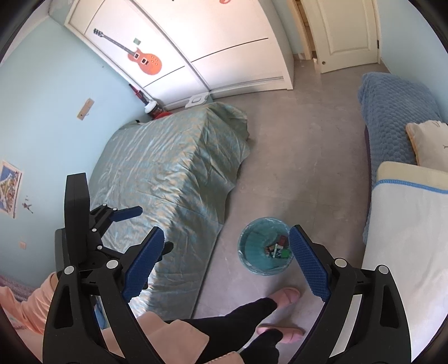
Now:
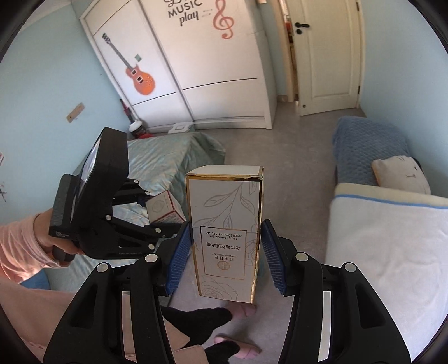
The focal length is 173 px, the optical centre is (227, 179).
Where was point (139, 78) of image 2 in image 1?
[143, 60]
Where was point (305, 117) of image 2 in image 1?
[327, 74]
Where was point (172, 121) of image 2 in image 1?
[187, 94]
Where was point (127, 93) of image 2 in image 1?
[134, 77]
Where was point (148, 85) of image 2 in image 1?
[155, 64]
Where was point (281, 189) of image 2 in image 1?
[310, 153]
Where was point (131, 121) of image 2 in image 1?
[145, 103]
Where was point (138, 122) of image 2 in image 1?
[152, 102]
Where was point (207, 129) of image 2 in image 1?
[226, 97]
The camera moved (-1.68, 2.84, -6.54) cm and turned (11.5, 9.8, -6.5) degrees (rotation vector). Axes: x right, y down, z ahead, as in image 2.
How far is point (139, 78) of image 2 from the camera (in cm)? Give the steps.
Same point in image 1: (143, 60)
Lens distortion: too large to triangulate
Depth ≈ 151.7 cm
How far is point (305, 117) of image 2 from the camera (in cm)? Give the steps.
Same point in image 1: (327, 74)
Lens distortion: too large to triangulate
Depth ≈ 142.4 cm
